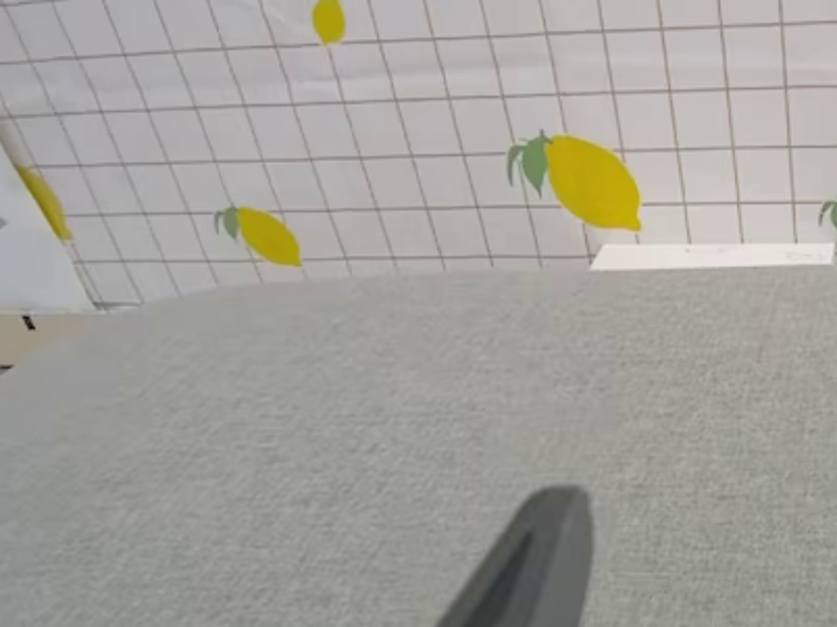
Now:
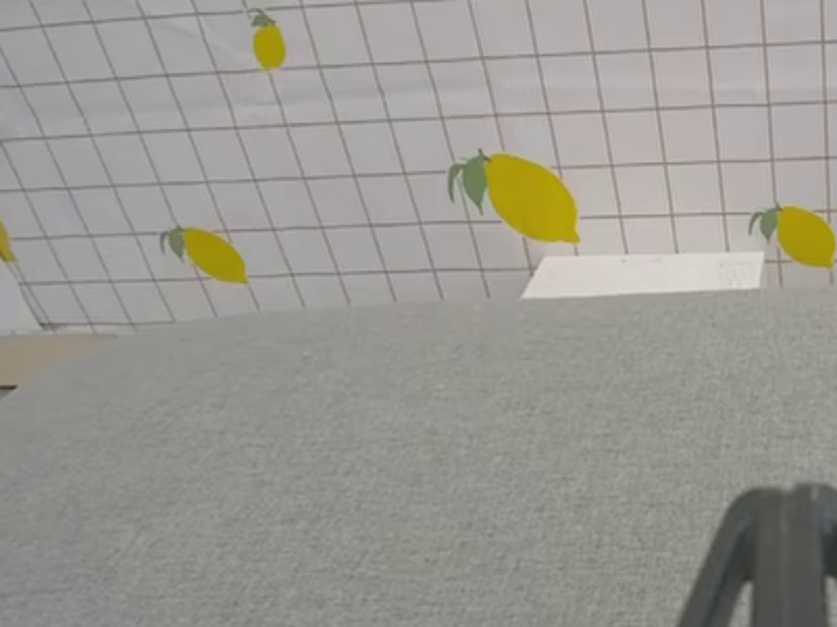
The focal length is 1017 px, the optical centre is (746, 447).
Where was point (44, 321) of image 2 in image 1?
[98, 301]
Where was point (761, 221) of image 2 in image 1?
[832, 211]
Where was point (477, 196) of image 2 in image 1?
[537, 180]
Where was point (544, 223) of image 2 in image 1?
[605, 210]
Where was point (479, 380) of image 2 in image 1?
[527, 352]
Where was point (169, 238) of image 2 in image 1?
[224, 218]
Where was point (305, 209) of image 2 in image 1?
[360, 190]
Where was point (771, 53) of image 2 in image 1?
out of view
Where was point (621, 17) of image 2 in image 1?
out of view
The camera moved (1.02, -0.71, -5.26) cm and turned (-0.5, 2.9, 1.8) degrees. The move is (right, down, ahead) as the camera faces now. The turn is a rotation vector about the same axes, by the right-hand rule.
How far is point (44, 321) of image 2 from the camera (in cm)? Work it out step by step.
Same point in image 1: (98, 301)
Lens distortion: too large to triangulate
Depth by eye ≈ 111.6 cm
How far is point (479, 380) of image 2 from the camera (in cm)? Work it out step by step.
Same point in image 1: (527, 352)
Lens distortion: small
With the camera's turn undone = (527, 352) rotated by (0.5, -2.9, -1.8) degrees = (469, 350)
Shift in y = 350 - 380 = -30 px
Pixels from centre = 350 - 447 = -97 px
Depth = (focal length × move down - pixels from centre × move ahead) / shift = (1017 × (-0.71) - (-97) × (-5.26)) / (-30) = (-722.07 - 510.22) / (-30) = -1232.29 / (-30) = 41.1 cm
